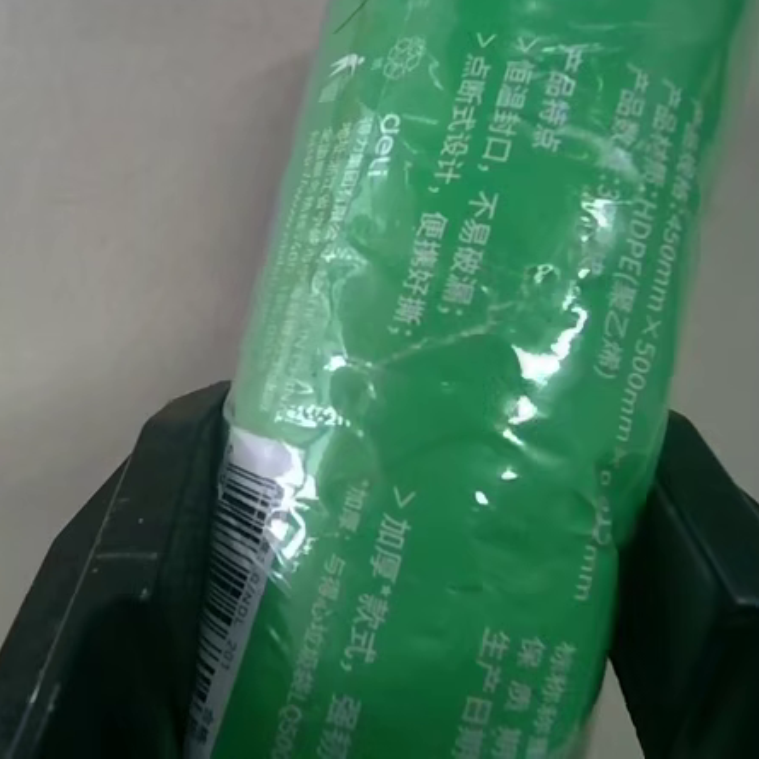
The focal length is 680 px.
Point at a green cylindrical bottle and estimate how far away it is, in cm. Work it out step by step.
Pixel: (449, 410)
Edges: (256, 300), (668, 395)
Span in the image = √((668 - 256)² + (395 - 300)²) = 423 px
True span ≈ 4.3 cm
Distance from the camera = focal length · true span / span in the image = 680 · 4.3 / 423 = 6.9 cm
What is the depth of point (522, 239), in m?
0.065
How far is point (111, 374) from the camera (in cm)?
10.0
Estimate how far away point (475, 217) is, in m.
0.065
